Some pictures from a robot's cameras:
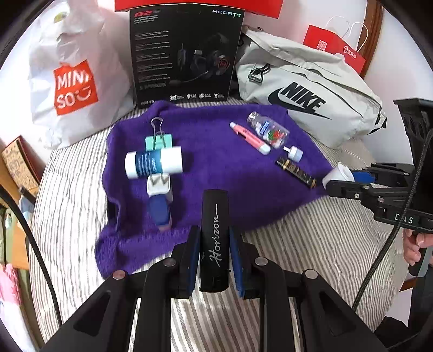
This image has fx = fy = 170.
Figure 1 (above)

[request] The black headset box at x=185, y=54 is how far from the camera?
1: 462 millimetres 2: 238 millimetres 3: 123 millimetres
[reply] 2
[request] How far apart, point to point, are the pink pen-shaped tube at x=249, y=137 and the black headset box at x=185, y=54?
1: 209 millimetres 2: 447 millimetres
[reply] 1
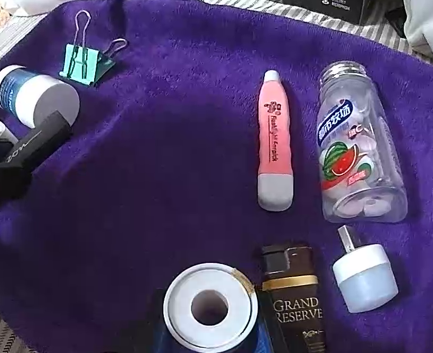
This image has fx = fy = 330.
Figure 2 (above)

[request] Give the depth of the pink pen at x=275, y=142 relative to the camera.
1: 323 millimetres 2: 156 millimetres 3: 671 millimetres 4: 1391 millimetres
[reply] 2
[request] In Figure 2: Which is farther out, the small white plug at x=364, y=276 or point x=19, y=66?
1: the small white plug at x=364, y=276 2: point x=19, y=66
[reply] 2
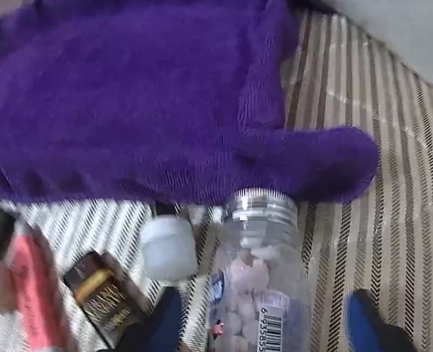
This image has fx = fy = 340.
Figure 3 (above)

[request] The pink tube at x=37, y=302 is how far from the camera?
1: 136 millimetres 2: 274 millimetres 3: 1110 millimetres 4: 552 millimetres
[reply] 1
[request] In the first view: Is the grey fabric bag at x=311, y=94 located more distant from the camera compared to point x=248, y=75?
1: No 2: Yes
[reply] 1
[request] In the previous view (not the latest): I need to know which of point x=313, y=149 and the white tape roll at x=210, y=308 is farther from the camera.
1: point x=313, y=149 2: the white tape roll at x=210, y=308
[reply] 1
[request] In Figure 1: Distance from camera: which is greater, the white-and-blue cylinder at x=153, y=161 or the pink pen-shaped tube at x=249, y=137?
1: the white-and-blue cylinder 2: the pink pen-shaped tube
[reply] 2
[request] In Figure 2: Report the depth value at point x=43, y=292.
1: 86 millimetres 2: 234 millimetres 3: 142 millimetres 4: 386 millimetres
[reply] 3
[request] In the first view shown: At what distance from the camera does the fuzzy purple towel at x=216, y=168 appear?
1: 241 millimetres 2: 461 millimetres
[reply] 1
